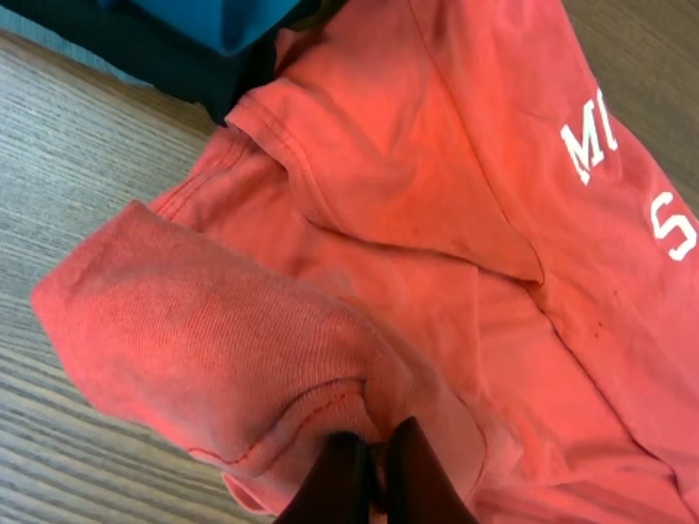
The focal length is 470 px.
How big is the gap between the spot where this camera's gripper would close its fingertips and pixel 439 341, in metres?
0.165

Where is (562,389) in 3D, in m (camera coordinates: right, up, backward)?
(0.131, -0.078, -0.280)

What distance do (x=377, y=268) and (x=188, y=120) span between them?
0.126 meters

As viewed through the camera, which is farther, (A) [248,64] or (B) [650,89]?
(B) [650,89]

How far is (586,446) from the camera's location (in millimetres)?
279

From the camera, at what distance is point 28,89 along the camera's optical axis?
9.21 inches

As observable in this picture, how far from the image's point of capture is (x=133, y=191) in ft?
0.801

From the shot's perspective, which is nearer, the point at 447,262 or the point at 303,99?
the point at 303,99

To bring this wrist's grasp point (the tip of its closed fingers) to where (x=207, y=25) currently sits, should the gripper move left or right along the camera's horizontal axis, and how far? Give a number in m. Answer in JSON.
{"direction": "left", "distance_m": 0.057}

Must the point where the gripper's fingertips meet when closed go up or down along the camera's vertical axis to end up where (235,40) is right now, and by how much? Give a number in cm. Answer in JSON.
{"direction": "up", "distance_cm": 12.1}

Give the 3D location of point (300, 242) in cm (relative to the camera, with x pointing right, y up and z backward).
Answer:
(-2.4, 1.0, -24.3)

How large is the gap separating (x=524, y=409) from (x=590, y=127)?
17.6 cm

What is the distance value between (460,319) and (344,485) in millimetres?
207

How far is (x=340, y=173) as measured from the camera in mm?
240

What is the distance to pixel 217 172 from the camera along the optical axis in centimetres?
23.3

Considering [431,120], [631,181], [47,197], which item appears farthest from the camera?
[631,181]

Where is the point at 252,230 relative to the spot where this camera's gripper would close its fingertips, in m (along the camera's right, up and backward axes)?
(-0.053, 0.049, -0.141)

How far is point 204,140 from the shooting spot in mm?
254

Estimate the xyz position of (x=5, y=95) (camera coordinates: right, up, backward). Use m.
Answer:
(-0.161, 0.078, -0.231)

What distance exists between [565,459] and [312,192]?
21.6 cm

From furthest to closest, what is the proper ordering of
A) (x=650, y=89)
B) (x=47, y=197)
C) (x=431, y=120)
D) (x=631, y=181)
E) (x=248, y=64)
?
(x=650, y=89) → (x=631, y=181) → (x=431, y=120) → (x=47, y=197) → (x=248, y=64)

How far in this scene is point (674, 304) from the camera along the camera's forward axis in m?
0.288

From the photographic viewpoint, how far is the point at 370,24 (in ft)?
0.857

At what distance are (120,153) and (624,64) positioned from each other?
34.0cm

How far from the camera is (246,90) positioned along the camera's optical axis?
8.95 inches

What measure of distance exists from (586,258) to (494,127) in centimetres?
9.8
